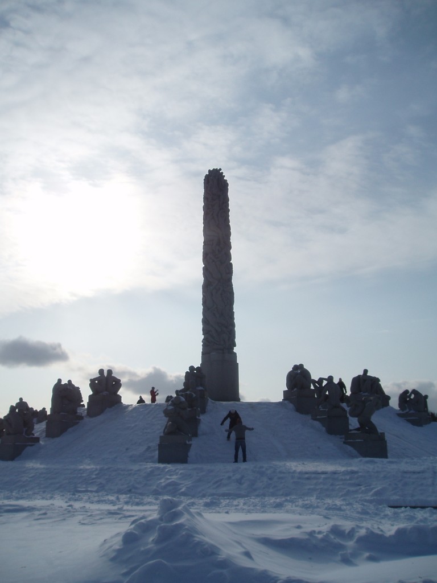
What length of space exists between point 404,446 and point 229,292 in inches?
392

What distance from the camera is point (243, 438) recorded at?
1443 cm

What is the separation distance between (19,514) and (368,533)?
4837 mm

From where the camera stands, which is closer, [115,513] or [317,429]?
[115,513]

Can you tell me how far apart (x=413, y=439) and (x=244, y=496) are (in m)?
11.7

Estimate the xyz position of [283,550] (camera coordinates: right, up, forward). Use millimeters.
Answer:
(656, -2609, 5621)

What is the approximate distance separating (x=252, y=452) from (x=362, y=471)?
186 inches

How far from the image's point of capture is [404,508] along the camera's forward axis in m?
8.45

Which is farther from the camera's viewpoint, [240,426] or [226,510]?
[240,426]

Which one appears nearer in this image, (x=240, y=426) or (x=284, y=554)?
(x=284, y=554)

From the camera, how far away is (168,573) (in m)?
4.35

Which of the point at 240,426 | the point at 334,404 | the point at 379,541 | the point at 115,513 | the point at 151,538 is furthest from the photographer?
the point at 334,404

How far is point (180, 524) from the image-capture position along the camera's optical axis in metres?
5.19

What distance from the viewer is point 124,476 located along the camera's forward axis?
1256 cm

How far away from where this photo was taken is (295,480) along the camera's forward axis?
1115cm

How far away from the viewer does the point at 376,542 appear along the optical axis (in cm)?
600

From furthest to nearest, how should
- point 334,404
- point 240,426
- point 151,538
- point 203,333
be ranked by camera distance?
1. point 203,333
2. point 334,404
3. point 240,426
4. point 151,538

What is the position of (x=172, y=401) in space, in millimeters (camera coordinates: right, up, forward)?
(-1305, -3137, 15906)

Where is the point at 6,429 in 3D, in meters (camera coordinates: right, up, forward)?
(-6.98, -4.54, 18.38)

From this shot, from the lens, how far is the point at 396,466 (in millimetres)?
12320

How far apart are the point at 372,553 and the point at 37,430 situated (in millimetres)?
18018

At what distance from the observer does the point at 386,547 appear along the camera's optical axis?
19.3 feet

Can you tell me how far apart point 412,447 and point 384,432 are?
980mm
